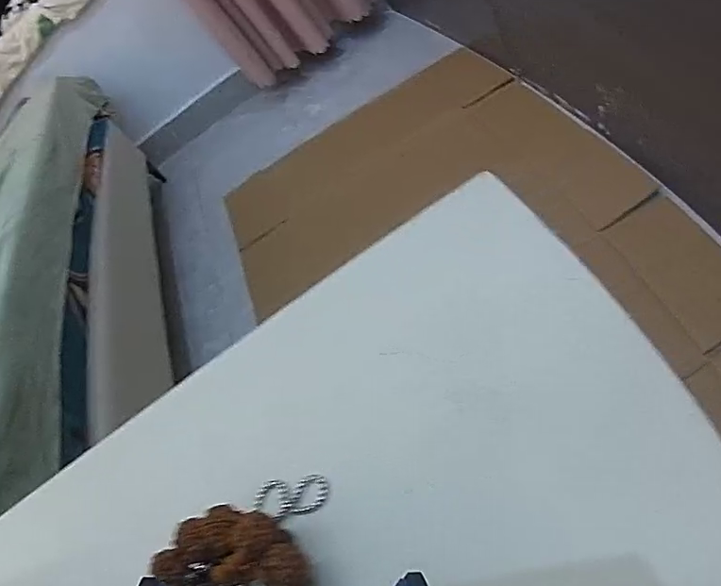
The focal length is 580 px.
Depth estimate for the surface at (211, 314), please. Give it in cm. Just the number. 113.4
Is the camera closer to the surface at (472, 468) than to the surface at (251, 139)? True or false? True.
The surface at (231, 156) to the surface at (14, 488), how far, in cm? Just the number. 121.5
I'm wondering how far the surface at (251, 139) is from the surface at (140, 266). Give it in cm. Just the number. 61.2
